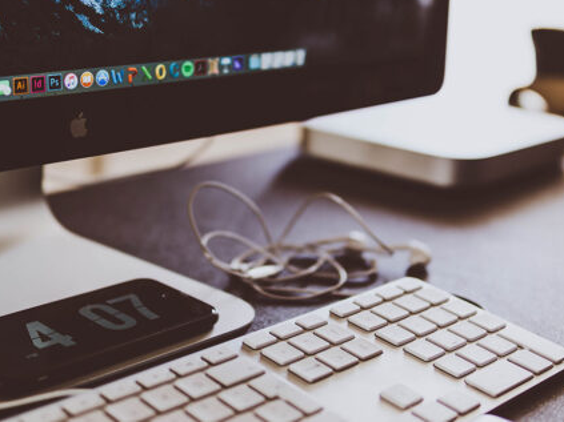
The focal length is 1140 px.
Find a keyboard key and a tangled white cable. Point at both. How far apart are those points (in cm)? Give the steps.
Keyboard key: pixel (536, 344), depth ≈ 53.1 cm
Tangled white cable: pixel (292, 258), depth ≈ 64.8 cm
Offset in the image plane ≈ 11.4 cm
Depth offset = 64.8 − 53.1 = 11.7 cm
Straight-line distance = √(offset in the image plane² + depth offset²) = √(11.4² + 11.7²) = 16.3 cm
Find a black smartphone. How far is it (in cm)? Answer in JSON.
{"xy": [75, 336], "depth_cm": 52.0}
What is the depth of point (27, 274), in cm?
58.8
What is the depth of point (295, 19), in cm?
62.4
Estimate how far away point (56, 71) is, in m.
0.529
